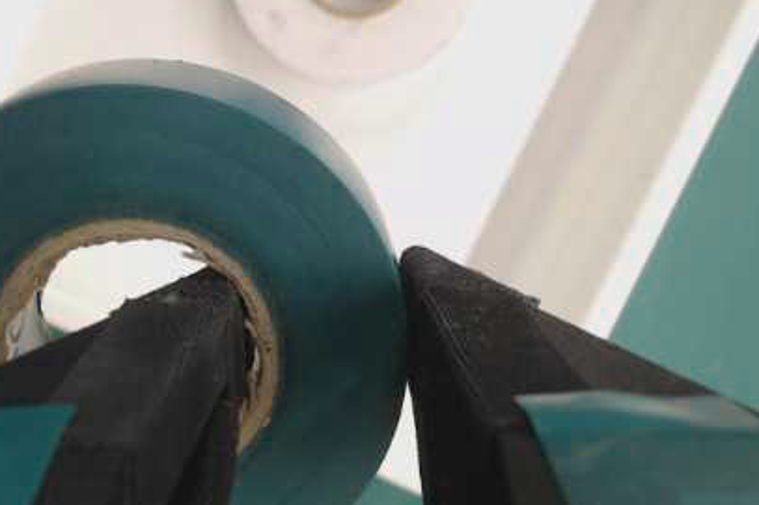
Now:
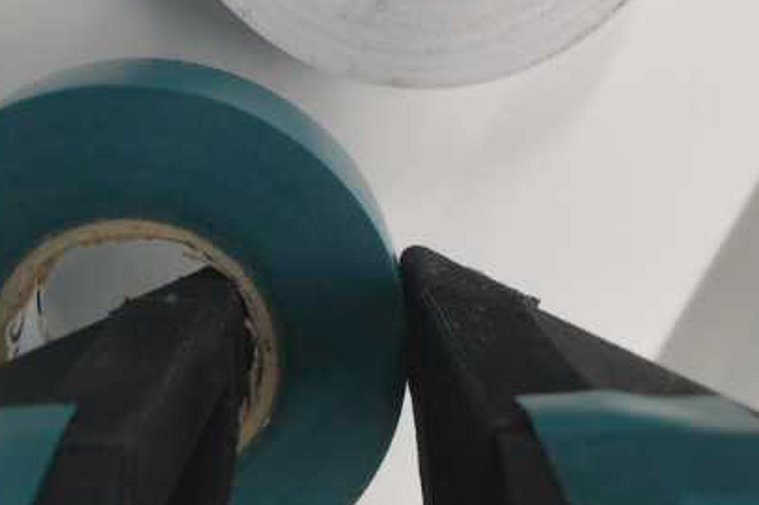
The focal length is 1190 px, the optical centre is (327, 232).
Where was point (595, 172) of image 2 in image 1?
[445, 136]
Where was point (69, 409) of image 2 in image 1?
on the gripper
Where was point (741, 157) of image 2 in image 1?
[517, 128]
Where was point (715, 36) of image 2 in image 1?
[500, 68]
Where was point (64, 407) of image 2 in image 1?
on the gripper
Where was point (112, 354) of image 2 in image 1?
on the gripper
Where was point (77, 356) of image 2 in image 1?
on the gripper
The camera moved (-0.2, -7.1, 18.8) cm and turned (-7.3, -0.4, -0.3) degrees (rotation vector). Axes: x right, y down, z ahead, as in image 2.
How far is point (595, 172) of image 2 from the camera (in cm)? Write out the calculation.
Match in image 1: (445, 136)
Lens distortion: small
Without the rotation = (445, 136) rotated by (7.3, 0.4, 0.3) degrees = (457, -19)
Shift in y = -19 - 172 = -191 px
Pixels from centre = -19 - 232 = -251 px
Depth = (focal length · move down - pixels from centre · move ahead) / shift = (1190 · (-7.1) - (-251) · 18.8) / (-191) = (-8449 - (-4718.8)) / (-191) = -3730.2 / (-191) = 19.5 cm
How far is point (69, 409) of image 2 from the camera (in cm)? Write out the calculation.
Match in image 1: it moves with the camera, so can't triangulate
Depth by eye ≈ 10.2 cm
